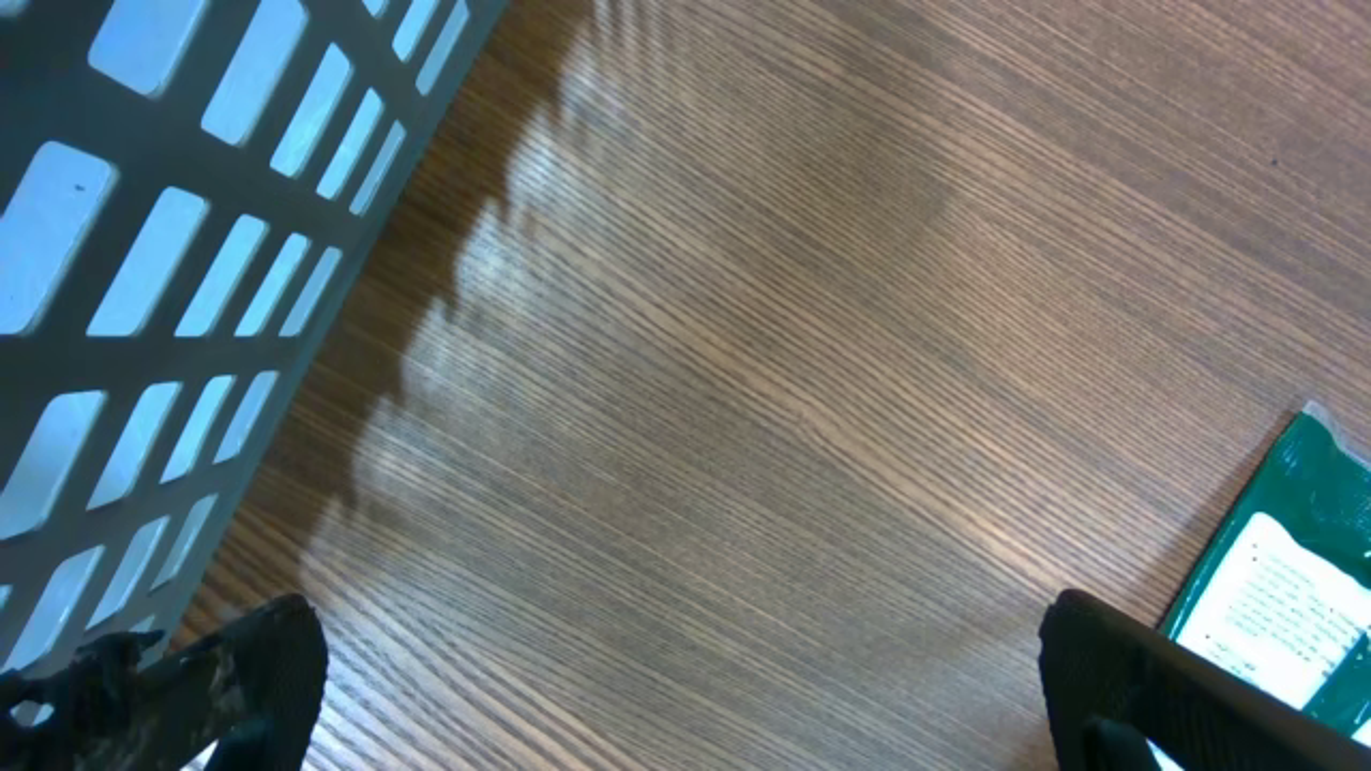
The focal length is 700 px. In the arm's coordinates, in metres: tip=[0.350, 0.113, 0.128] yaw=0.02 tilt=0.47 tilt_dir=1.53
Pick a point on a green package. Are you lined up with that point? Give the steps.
Green package: pixel (1269, 613)
Spot straight below the gripper: (671, 491)
Offset right in the picture: about 0.205 m
Offset up in the picture: about -0.040 m
Picture right, in the arm's axes = (cos(yaw), sin(yaw)) = (cos(0.02), sin(0.02)) = (1.000, 0.020)
Picture up, in the arm's axes = (-sin(yaw), cos(yaw)) = (-0.020, 1.000)
Move = offset right * picture right + offset up * picture up = 0.205 * (1.000, 0.020) + (-0.040) * (-0.020, 1.000) = (0.206, -0.036) m
Goal = tip + move = (0.350, 0.113) + (0.206, -0.036) = (0.556, 0.077) m
Distance to move = sqrt(0.206^2 + (-0.036)^2) = 0.209 m
Lined up (within 0.02 m)? 0.209 >= 0.02, so no
